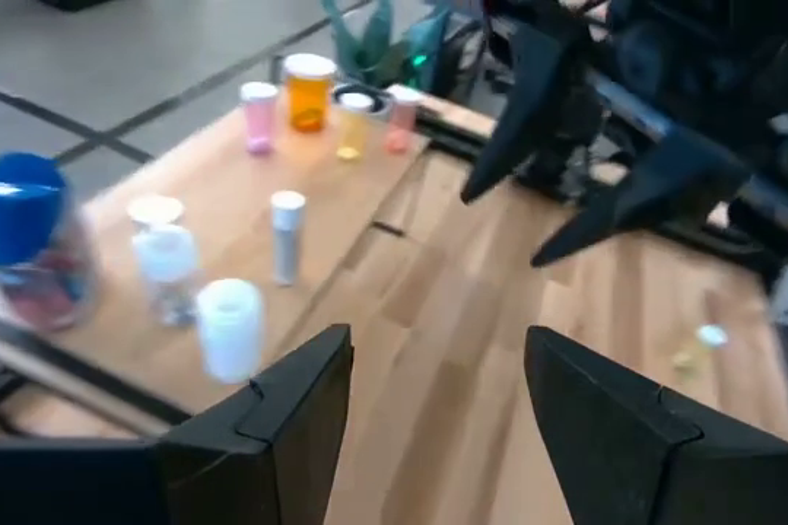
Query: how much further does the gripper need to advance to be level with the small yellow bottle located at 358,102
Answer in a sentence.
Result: The forward offset of the small yellow bottle located at 358,102 from the gripper's fingertips along the gripper's pointing direction is 36.6 centimetres.
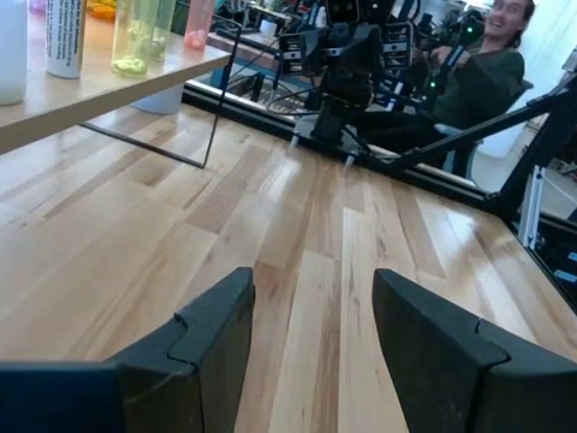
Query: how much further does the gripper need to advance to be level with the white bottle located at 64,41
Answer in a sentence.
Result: The forward offset of the white bottle located at 64,41 from the gripper's fingertips along the gripper's pointing direction is 12.3 centimetres.
